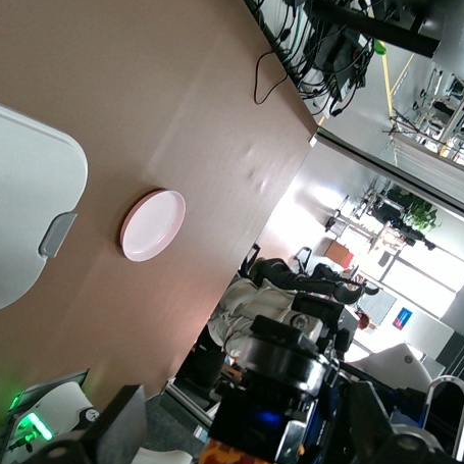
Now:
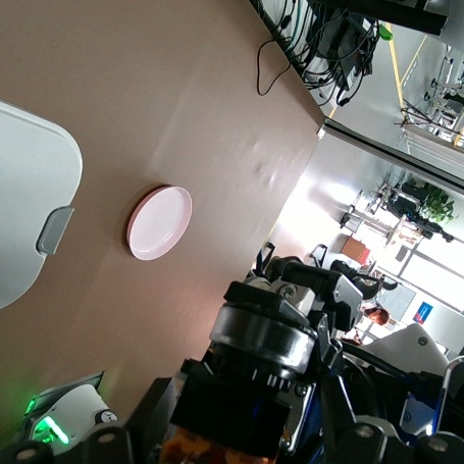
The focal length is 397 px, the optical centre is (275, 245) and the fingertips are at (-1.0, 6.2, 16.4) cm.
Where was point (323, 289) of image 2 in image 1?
[329, 318]
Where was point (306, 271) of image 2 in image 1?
[313, 301]
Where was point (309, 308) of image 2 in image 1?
[317, 336]
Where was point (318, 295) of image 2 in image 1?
[325, 323]
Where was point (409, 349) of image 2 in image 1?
[396, 367]
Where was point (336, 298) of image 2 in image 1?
[339, 326]
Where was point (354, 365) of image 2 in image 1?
[347, 381]
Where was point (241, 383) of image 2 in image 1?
[267, 404]
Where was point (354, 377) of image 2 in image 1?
[347, 392]
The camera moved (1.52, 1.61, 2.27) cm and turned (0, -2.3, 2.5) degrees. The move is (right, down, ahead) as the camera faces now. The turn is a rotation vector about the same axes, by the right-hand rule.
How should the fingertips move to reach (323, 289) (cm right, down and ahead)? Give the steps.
Match in image 1: (329, 318)
Lens distortion: small
With the camera's turn undone = (329, 318) rotated by (0, 2.3, -2.5) degrees = (348, 316)
Parallax in y = 316 - 289 = 27 px
Pixels from centre = 316 - 245 = 71 px
Depth = (focal length * move down - pixels from centre * move ahead) / parallax = (397 * 1.61 - 71 * 2.27) / 27 = (639.17 - 161.17) / 27 = 478 / 27 = 17.7 cm
Right of the camera = (x - centre x) * depth / focal length = (323 - 275) * 17.7 / 397 = 2.1 cm
Down from the camera = (y - centre y) * depth / focal length = (289 - 245) * 17.7 / 397 = 2.0 cm
From the fingertips = (right, down, depth) - fingertips = (2.1, 2.0, 17.7) - (-1.0, 6.2, 16.4) = (3.1, -4.2, 1.3) cm
Would the fingertips close on that exact spot? no
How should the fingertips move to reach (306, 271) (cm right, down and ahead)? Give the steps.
Match in image 1: (313, 301)
Lens distortion: small
With the camera's turn undone = (313, 301) rotated by (0, 2.3, -2.5) degrees = (332, 299)
Parallax in y = 299 - 271 = 28 px
Pixels from centre = 299 - 245 = 54 px
Depth = (focal length * move down - pixels from centre * move ahead) / parallax = (397 * 1.61 - 54 * 2.27) / 28 = (639.17 - 122.58) / 28 = 516.59 / 28 = 18.4 cm
Right of the camera = (x - centre x) * depth / focal length = (306 - 275) * 18.4 / 397 = 1.4 cm
Down from the camera = (y - centre y) * depth / focal length = (271 - 245) * 18.4 / 397 = 1.2 cm
From the fingertips = (right, down, depth) - fingertips = (1.4, 1.2, 18.4) - (-1.0, 6.2, 16.4) = (2.4, -5.0, 2.0) cm
Would the fingertips close on that exact spot? no
